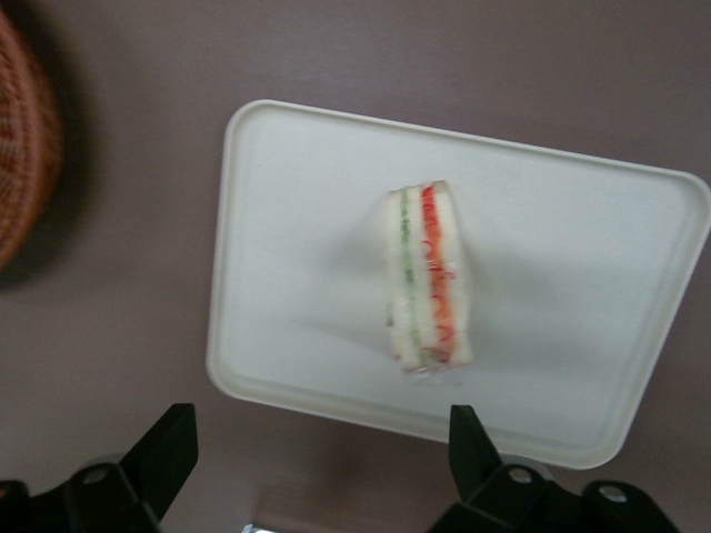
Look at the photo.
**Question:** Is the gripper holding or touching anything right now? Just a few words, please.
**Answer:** Nothing, its jaws are empty

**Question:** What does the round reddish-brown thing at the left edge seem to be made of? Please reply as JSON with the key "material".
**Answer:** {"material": "woven wicker or a similar woven material"}

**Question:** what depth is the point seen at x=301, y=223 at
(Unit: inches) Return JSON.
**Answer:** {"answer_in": 14.4}

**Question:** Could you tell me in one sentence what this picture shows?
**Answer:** A robot gripper is poised over a table where a layered sandwich with red and green fillings sits on a white rectangular tray, with part of a reddish-brown woven item at the left edge.

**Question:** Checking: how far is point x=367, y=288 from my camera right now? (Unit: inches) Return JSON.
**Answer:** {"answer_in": 14.7}

